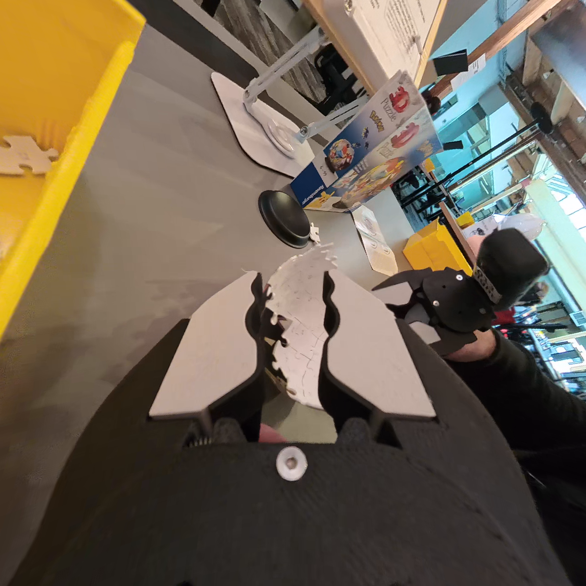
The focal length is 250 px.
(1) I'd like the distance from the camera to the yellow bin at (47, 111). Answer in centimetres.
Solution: 14.7 centimeters
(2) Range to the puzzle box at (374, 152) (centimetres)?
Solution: 32.2 centimeters
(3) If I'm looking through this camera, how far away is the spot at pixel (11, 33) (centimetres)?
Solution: 12.2 centimeters
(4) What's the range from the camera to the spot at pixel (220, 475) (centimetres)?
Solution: 4.7 centimeters
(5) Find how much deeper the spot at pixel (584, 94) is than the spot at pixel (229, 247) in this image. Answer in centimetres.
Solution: 276.8 centimeters
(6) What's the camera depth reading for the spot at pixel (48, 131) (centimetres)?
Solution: 15.5 centimeters
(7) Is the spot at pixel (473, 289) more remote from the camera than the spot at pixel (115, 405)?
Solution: Yes
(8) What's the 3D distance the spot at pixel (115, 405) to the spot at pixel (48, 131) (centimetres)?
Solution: 19.3 centimeters
